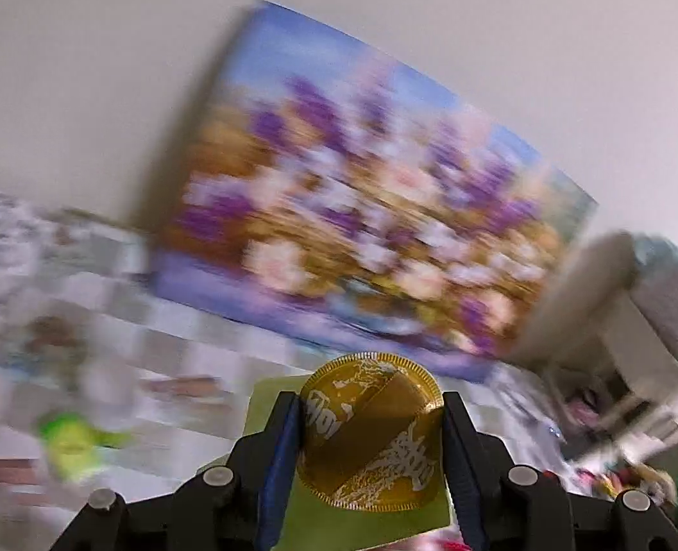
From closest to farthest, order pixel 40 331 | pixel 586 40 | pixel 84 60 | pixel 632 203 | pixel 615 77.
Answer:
pixel 40 331 < pixel 84 60 < pixel 586 40 < pixel 615 77 < pixel 632 203

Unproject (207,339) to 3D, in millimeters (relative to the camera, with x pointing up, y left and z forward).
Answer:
(-79, 170, 482)

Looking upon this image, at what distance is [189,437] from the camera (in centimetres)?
37.1

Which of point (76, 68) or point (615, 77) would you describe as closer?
point (76, 68)

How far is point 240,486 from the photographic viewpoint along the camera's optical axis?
7.3cm

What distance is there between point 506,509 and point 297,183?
443 millimetres

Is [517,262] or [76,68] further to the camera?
[517,262]

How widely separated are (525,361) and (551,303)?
0.555 ft

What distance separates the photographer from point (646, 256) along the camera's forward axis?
0.572m

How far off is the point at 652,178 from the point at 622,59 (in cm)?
26.1

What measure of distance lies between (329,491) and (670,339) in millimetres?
799

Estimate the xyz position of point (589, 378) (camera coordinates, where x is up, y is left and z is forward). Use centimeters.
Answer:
(-28.6, -71.3, 93.4)

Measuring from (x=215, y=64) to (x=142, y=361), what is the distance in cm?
37.2

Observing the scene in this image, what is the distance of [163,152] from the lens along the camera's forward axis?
1.619 ft

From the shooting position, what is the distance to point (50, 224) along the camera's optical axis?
1.555 ft

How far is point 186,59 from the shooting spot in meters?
0.421

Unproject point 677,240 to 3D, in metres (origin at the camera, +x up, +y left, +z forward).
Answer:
(0.099, -0.788, 0.669)

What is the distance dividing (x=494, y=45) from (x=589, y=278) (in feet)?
1.706

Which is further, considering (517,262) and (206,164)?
(517,262)

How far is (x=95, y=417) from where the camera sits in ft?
1.085

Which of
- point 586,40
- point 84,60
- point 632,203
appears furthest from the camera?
point 632,203

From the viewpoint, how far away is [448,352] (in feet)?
2.057

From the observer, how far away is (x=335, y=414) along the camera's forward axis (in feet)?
0.345
